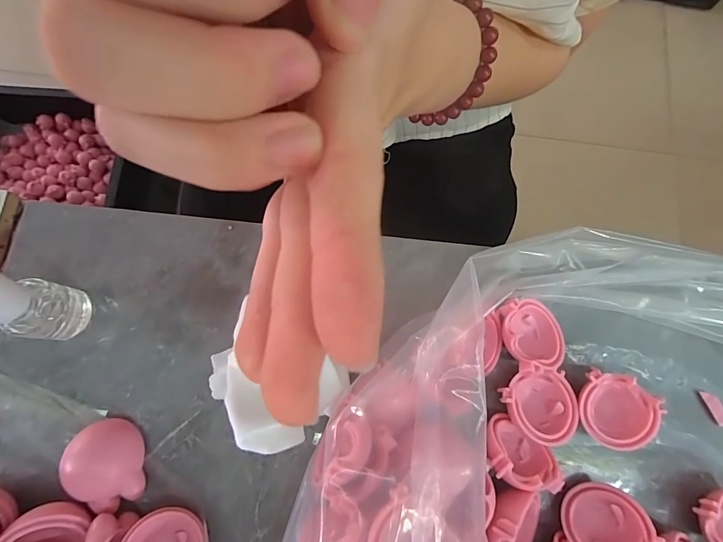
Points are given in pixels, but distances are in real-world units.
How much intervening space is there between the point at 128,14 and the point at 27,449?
18.0 centimetres

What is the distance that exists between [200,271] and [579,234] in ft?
0.566

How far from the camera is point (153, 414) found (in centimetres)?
16.1

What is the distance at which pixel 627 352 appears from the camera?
174mm

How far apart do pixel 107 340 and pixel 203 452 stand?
2.59 inches

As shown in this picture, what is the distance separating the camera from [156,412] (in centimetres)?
16.2

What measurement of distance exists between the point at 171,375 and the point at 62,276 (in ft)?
0.230

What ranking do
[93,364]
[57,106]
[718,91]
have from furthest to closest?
1. [718,91]
2. [57,106]
3. [93,364]

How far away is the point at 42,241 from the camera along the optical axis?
17.9cm

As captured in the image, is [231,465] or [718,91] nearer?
[231,465]

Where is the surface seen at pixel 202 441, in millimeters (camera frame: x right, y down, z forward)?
(-67, 72, 160)

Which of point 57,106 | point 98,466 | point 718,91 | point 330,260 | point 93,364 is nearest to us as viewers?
point 330,260

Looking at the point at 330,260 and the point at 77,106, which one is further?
the point at 77,106

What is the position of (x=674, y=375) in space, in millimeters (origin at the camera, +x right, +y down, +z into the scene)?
(140, 47, 169)

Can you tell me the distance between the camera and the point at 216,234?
0.594 ft

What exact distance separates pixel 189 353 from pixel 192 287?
1.16 inches

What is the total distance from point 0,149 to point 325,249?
1.127 meters

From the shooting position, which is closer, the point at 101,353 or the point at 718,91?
the point at 101,353

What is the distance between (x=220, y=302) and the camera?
17.4 cm

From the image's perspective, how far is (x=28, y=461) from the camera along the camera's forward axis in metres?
0.157

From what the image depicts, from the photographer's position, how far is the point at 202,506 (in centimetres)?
15.3

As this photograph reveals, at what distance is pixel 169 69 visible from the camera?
67 mm

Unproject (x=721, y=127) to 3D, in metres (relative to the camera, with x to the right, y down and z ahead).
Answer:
(1.692, -0.672, 1.778)
